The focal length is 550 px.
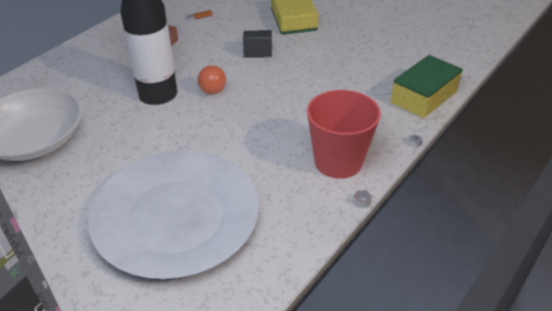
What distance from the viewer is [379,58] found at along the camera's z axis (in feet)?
2.902

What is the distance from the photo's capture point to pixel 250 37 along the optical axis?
0.867 m

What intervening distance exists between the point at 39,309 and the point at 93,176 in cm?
21.4

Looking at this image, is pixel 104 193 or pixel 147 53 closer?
pixel 104 193

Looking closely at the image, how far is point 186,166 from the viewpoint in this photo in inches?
27.01

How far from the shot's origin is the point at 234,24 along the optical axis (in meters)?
0.972

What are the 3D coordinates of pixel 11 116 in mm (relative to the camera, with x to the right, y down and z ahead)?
(-378, -57, 761)

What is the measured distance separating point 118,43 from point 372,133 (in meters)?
0.507

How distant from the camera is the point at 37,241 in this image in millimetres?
610

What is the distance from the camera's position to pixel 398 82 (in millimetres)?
767

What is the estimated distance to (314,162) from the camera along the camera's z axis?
0.707m

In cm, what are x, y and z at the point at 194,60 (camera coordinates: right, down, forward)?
(-13.2, -15.4, 88.8)

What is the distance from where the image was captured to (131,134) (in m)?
0.752

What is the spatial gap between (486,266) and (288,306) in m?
0.212

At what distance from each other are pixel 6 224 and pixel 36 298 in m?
0.100
